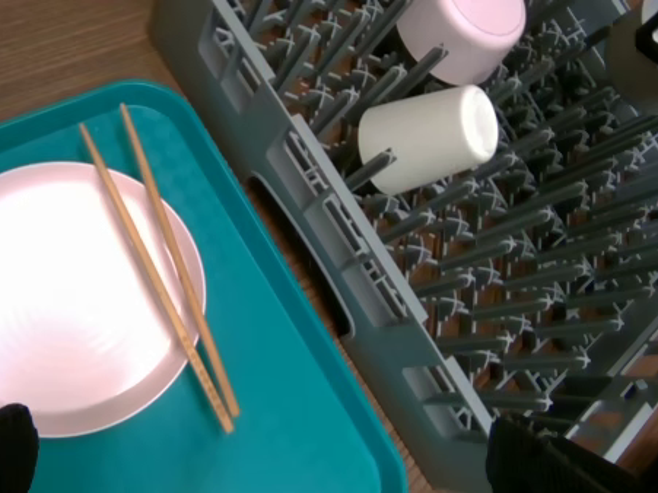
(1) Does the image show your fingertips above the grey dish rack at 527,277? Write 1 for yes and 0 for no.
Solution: 0.
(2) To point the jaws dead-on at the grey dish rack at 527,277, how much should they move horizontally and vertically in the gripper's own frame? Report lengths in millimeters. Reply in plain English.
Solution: To center the grey dish rack at 527,277 on the tool axis, the gripper moves 241 millimeters right and 129 millimeters down.
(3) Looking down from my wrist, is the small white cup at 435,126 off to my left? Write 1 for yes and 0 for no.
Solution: 0
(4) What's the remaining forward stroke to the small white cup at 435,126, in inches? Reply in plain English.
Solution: Moving straight along its axis, the tool tip reaches the level of the small white cup at 435,126 after 10.9 inches.
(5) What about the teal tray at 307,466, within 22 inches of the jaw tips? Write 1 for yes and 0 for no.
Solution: 1
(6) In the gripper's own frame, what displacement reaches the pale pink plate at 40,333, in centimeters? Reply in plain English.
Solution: The TCP reaches the pale pink plate at 40,333 after a tool-frame translation of 15.1 centimeters left, 11.1 centimeters down and 19.5 centimeters forward.
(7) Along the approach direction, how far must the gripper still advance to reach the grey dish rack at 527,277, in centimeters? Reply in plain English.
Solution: The approach-axis offset between the TCP and the grey dish rack at 527,277 is 31.1 centimeters.
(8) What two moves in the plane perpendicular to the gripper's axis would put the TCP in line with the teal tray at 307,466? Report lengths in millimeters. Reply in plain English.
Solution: To center the teal tray at 307,466 on the tool axis, the gripper moves 34 millimeters right and 227 millimeters down.
